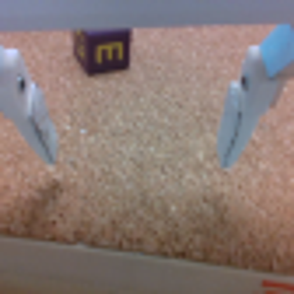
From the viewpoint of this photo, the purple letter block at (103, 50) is two hundred seventy-eight millimetres away.
